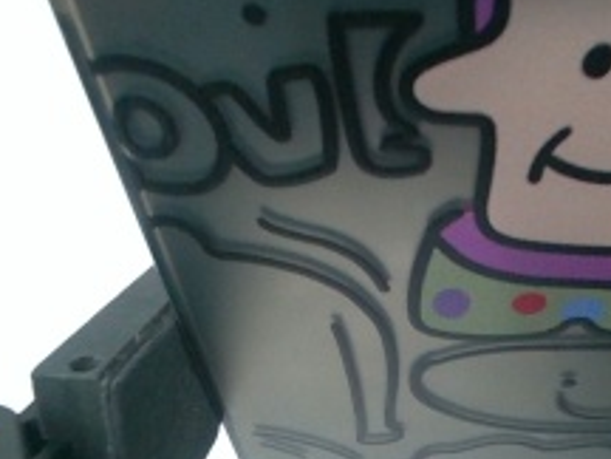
> Give the depth of the surface at (89,134) relative to the camera. Measure in cm.
Around 21.0 centimetres
> Depth reading at the surface at (383,383) (cm)?
Around 7.1 centimetres
> The surface at (434,293) and the surface at (213,412): which one is nearer to the camera?
The surface at (434,293)
> Based on this photo, what's the distance between the surface at (210,216) and the surface at (213,412) (cm)?
Around 3.5 centimetres
> how far away is the surface at (210,216) from the camera in this shot
Measure in cm.
Around 5.9 centimetres
> I'm wondering how far the surface at (89,134) is from the surface at (272,437). Measure in cm.
Around 15.3 centimetres
> Compute the norm of the vector from the surface at (156,417) to the surface at (434,293). Measure in cm.
Around 3.5 centimetres
> What's the distance to the surface at (272,437) from the camera position (cm)?
Around 8.4 centimetres
